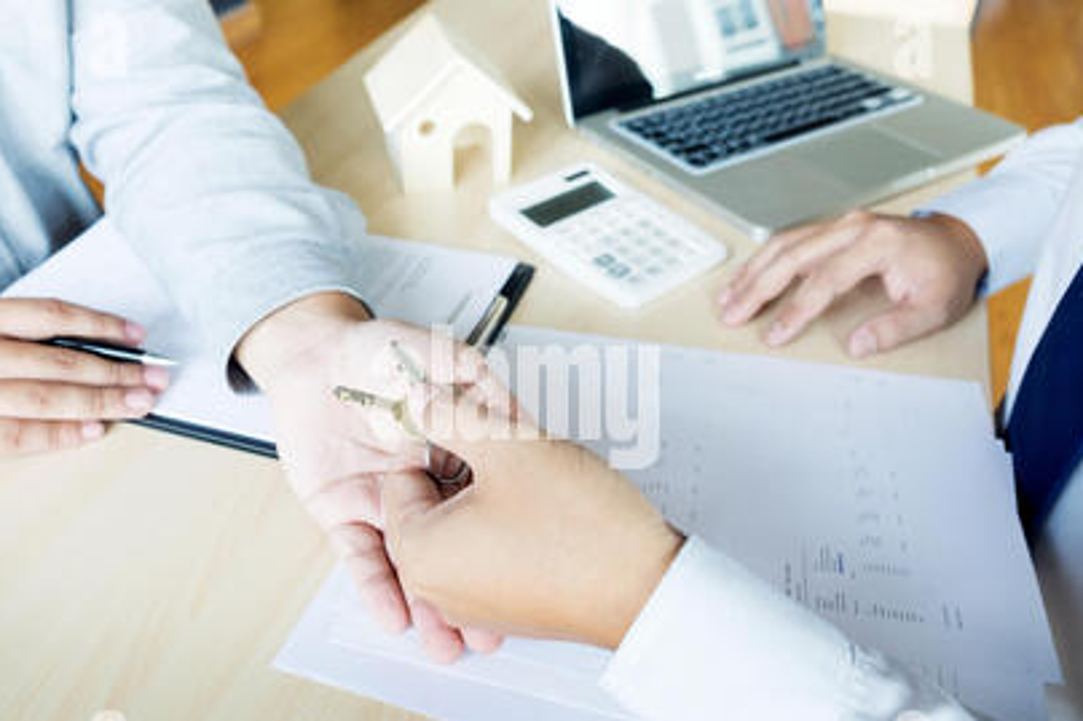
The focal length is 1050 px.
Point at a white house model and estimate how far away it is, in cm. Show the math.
Position in the image: (440, 108)
Edge pixels: (400, 38), (497, 183)
Span in pixels = √((497 - 400)² + (183 - 38)²) = 174 px
True span ≈ 12.2 cm
Depth = focal length · true span / span in pixels = 1050 · 12.2 / 174 = 73.6 cm
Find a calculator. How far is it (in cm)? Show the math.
Position in the image: (607, 234)
Edge pixels: (497, 197), (714, 266)
Span in pixels = √((714 - 497)² + (266 - 197)²) = 228 px
True span ≈ 15.2 cm
Depth = focal length · true span / span in pixels = 1050 · 15.2 / 228 = 70.0 cm
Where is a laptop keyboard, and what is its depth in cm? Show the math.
Position in the image: (762, 113)
Edge pixels: (628, 132), (912, 92)
Span in pixels = √((912 - 628)² + (132 - 92)²) = 287 px
True span ≈ 21.8 cm
Depth = focal length · true span / span in pixels = 1050 · 21.8 / 287 = 79.8 cm
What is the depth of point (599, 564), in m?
0.450
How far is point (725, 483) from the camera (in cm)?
54.4
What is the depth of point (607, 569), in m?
0.449
